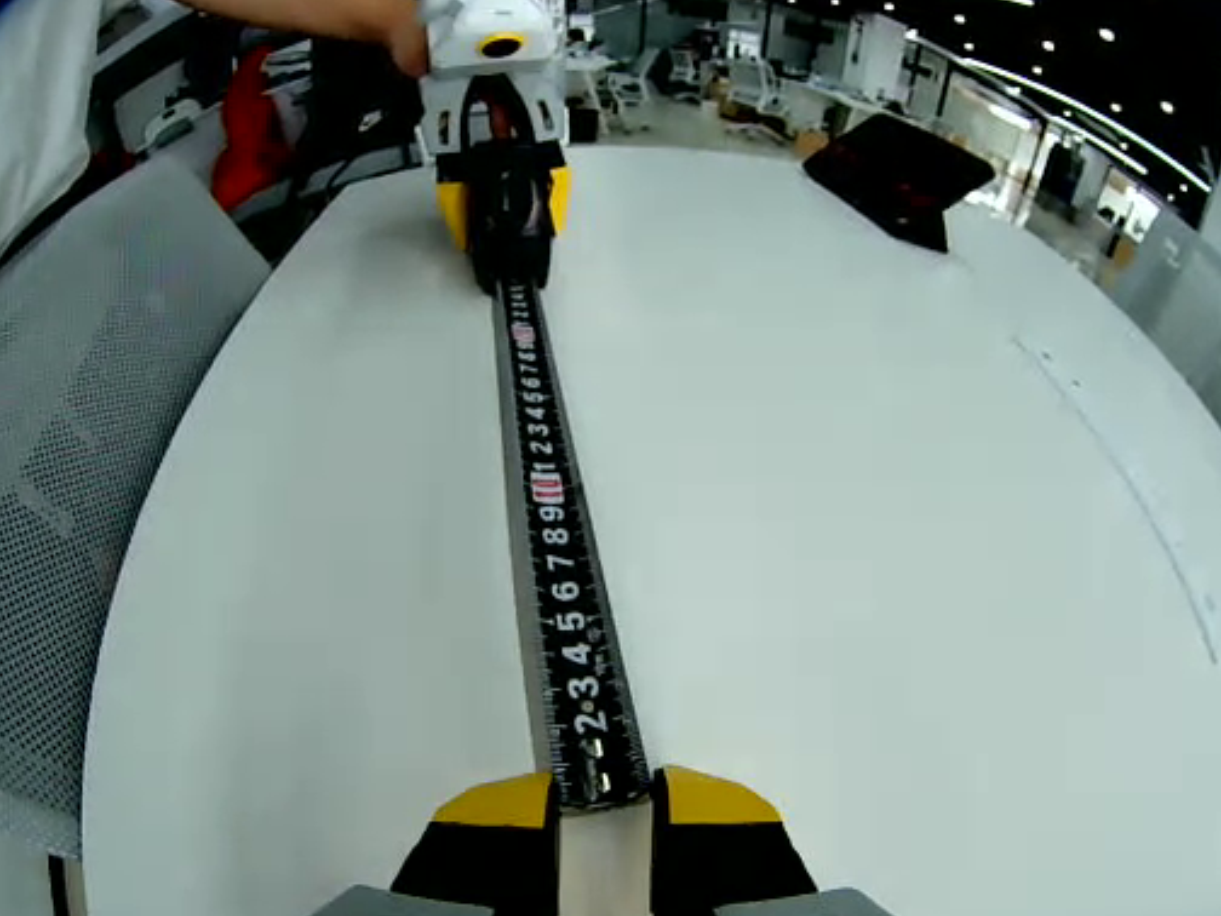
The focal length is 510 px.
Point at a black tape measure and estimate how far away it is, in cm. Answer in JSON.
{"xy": [560, 592], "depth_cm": 15.0}
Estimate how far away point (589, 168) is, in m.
0.445
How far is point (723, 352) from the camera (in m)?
0.239
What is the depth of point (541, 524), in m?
0.165
